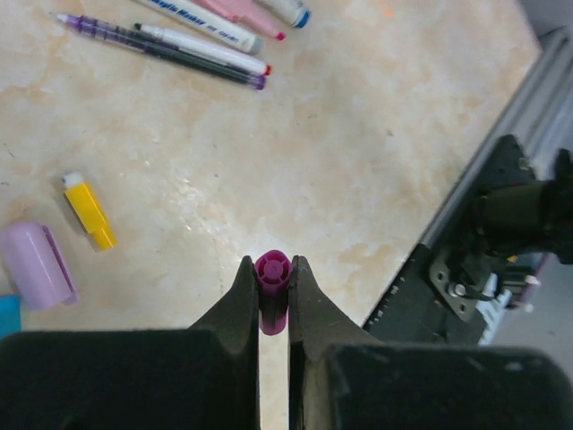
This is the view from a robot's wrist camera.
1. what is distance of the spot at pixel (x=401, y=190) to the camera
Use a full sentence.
Along the camera's viewing axis, the spot at pixel (x=401, y=190) is 32.6 cm out.
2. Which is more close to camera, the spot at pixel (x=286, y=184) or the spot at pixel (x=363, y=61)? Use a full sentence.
From the camera's viewpoint, the closer of the spot at pixel (x=286, y=184) and the spot at pixel (x=363, y=61) is the spot at pixel (x=286, y=184).
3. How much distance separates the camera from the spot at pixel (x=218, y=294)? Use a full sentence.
The photo places the spot at pixel (x=218, y=294) at a depth of 23.6 cm.
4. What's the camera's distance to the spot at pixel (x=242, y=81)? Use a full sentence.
Measured from the camera, the spot at pixel (x=242, y=81) is 24.7 cm away.
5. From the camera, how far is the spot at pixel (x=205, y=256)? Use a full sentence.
Looking through the camera, the spot at pixel (x=205, y=256) is about 23.2 cm away.
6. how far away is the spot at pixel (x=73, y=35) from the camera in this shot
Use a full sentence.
The distance between the camera and the spot at pixel (x=73, y=35) comes out to 20.1 cm.
